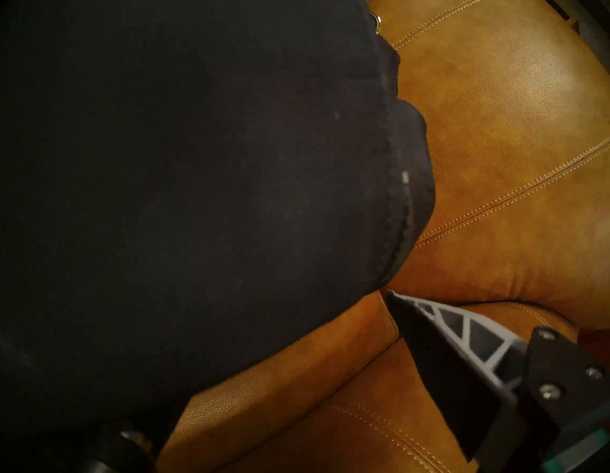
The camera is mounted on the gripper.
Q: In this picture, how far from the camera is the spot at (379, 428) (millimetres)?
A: 193 mm.
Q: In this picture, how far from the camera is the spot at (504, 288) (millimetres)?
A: 328 mm.
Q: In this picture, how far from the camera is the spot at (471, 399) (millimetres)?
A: 64 mm.
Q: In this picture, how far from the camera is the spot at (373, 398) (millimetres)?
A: 228 mm.
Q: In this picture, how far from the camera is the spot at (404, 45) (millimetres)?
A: 351 mm.
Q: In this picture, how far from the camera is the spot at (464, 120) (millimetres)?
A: 315 mm.
